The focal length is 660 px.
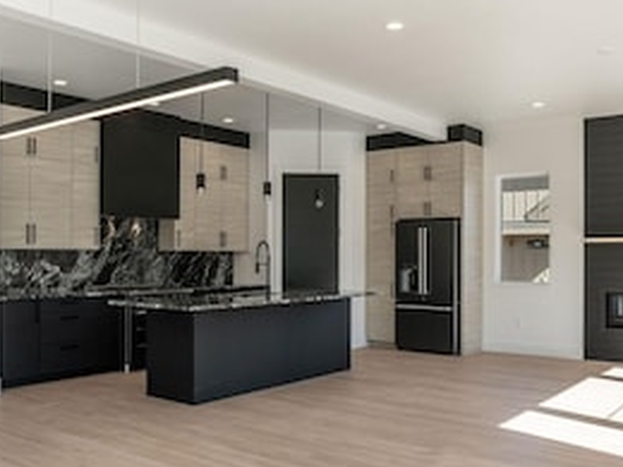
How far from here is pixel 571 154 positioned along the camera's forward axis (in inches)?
332

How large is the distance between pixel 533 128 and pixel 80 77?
5615 millimetres

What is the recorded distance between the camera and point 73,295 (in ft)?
21.6

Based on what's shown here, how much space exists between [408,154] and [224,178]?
2.51m

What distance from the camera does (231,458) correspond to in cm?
404

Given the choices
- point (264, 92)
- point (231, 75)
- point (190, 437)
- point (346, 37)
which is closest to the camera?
point (231, 75)

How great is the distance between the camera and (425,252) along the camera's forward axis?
8662mm

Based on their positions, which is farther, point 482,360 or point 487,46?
point 482,360

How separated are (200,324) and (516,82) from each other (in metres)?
3.96

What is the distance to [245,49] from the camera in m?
5.59

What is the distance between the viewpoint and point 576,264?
8.33 metres

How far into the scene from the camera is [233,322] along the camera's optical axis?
19.4 feet

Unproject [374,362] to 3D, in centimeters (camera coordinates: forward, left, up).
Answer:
(783, -73, -154)

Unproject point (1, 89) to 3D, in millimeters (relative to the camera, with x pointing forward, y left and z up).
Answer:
(6242, 2949, 1353)

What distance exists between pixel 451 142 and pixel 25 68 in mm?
5193

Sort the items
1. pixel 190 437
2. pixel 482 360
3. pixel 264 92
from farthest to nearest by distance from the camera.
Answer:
pixel 482 360, pixel 264 92, pixel 190 437

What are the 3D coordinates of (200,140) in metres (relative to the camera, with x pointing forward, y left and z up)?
(8.29, 1.41, 1.15)

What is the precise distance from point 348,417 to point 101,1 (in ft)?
11.5

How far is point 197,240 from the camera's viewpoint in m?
8.20

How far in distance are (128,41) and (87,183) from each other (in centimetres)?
256

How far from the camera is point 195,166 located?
8205 millimetres

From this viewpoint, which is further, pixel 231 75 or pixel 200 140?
pixel 200 140
